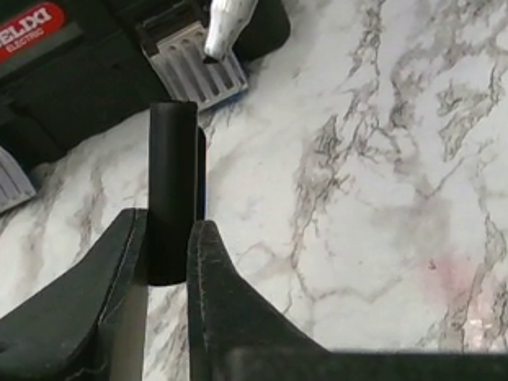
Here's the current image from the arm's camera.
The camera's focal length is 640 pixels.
Lengthwise, the cap seen at x=175, y=149 comes in at around 4.1 centimeters.
A gripper closing on the cap seen at x=175, y=149 needs an opening of about 1.2 centimeters.
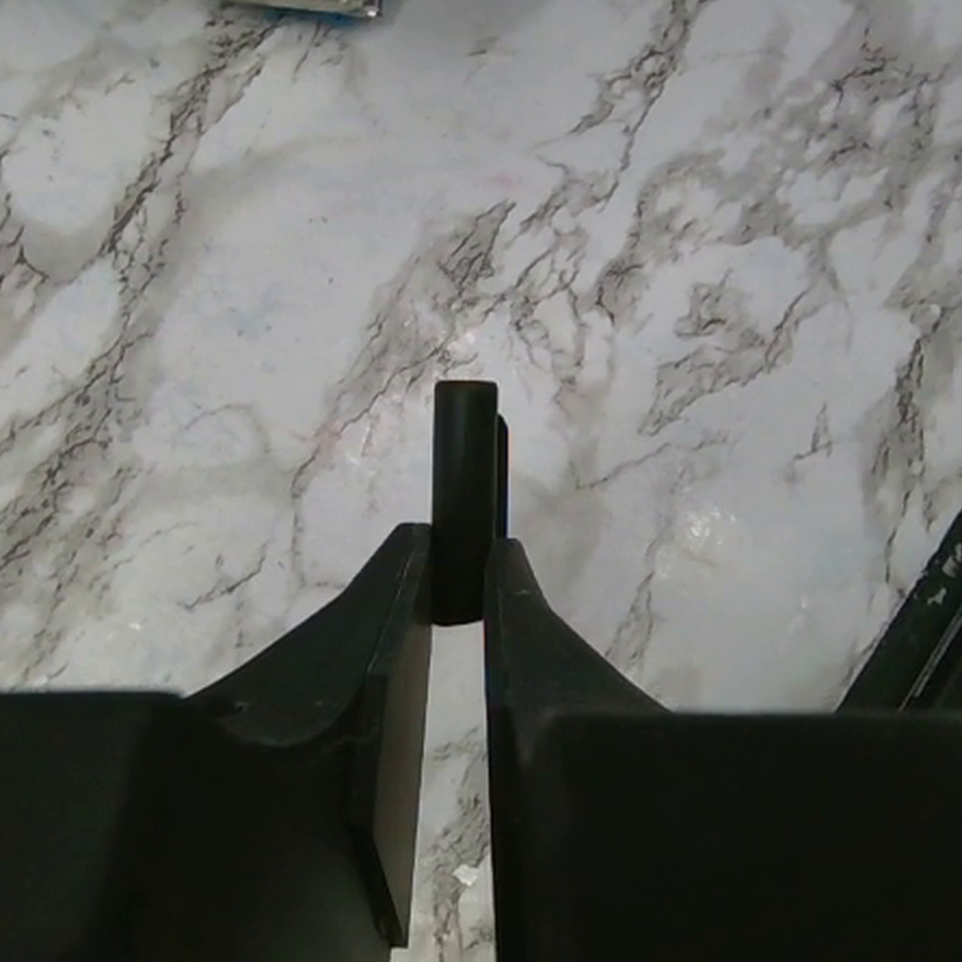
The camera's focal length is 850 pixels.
Lengthwise, the short black marker cap seen at x=465, y=491 comes in at around 4.1 centimeters.
A gripper closing on the short black marker cap seen at x=465, y=491 needs an opening of about 1.2 centimeters.
